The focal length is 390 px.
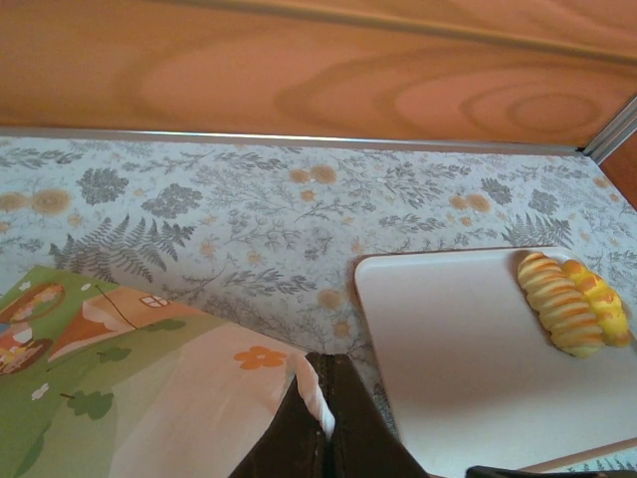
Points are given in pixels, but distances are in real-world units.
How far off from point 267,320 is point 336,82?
37.8cm

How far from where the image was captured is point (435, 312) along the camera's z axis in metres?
0.486

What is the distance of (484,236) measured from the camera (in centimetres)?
59.0

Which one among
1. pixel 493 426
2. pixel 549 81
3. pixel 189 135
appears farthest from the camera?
pixel 549 81

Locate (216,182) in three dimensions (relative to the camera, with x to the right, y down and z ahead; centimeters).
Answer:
(-14.0, -7.6, 53.2)

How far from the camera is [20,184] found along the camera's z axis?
0.460 metres

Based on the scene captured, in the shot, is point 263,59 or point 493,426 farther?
point 263,59

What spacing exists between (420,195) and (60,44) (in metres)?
0.522

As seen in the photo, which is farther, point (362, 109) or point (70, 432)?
point (362, 109)

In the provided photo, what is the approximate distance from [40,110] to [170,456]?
52.3 cm

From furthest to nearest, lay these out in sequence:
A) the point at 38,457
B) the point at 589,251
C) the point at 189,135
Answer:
the point at 589,251
the point at 189,135
the point at 38,457

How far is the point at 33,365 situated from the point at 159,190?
28.8 cm

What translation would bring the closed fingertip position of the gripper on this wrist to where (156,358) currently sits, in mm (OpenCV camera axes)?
(-101, 41, 141)

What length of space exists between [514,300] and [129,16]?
606 mm

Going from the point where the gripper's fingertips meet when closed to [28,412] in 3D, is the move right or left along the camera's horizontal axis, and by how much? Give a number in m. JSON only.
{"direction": "left", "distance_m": 0.174}

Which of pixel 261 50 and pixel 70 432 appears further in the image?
pixel 261 50

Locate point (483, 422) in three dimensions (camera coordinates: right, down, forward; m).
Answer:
(0.177, 0.199, 0.415)

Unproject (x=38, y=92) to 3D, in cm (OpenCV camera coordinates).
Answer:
(-36.7, -19.1, 50.2)

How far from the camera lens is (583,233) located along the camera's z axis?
648 mm

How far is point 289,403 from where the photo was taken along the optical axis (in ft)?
0.222

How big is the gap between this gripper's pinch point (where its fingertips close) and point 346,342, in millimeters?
353

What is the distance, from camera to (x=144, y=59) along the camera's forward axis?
19.77 inches

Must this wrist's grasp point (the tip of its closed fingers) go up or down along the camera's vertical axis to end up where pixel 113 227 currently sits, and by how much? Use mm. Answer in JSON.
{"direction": "up", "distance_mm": 45}

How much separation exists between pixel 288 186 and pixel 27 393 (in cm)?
38.8

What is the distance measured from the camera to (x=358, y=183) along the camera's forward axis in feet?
1.957

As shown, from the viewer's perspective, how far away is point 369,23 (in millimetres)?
533

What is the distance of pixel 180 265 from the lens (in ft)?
1.467
